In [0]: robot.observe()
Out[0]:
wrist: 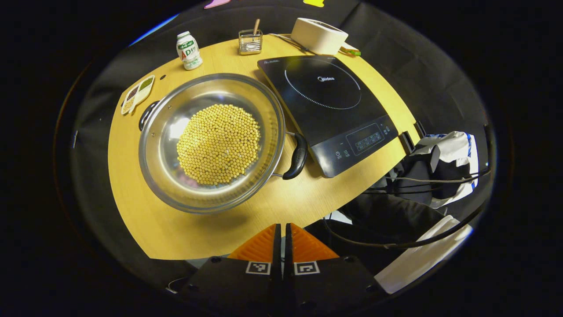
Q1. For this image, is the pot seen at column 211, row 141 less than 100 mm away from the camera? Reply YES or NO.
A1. NO

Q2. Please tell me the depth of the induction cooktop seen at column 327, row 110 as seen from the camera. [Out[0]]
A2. 249 mm, roughly.

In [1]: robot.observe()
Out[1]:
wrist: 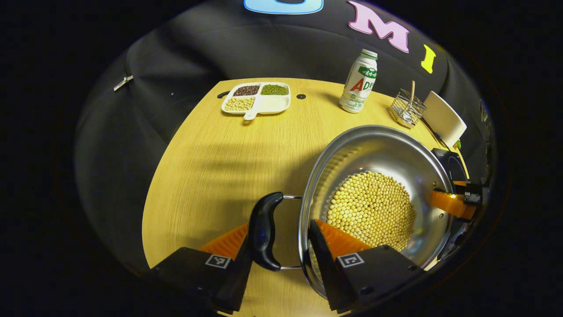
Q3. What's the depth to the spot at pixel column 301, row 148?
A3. It's roughly 241 mm from the lens.

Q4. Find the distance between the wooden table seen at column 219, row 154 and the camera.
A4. About 228 mm.

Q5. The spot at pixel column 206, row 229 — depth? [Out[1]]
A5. The spot at pixel column 206, row 229 sits about 155 mm away.

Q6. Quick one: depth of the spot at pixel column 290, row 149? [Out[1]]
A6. The depth is 239 mm.

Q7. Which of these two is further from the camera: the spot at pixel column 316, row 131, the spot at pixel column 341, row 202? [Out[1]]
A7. I think the spot at pixel column 316, row 131.

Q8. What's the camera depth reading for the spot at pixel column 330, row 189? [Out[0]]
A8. Roughly 278 mm.

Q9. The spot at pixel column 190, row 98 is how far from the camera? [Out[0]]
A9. The depth is 232 mm.

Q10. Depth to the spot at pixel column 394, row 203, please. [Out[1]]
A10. I'd estimate 173 mm.

